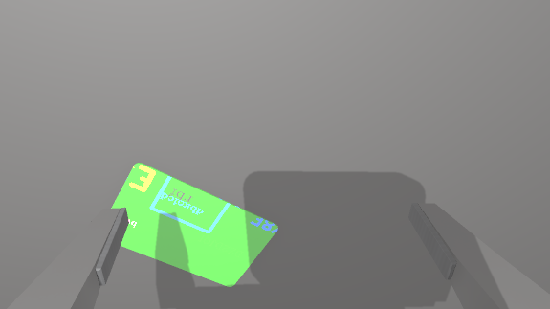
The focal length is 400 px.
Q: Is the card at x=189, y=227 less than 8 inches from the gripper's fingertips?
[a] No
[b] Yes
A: b
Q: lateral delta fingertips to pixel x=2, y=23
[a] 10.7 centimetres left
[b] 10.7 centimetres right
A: a
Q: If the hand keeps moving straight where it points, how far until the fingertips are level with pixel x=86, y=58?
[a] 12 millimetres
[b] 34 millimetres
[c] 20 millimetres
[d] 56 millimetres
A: d
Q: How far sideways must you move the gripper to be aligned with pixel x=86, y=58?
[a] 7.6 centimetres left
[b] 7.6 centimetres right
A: a
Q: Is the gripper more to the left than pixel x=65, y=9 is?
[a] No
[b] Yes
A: a
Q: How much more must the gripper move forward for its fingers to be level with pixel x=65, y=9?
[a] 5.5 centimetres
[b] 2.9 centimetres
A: a
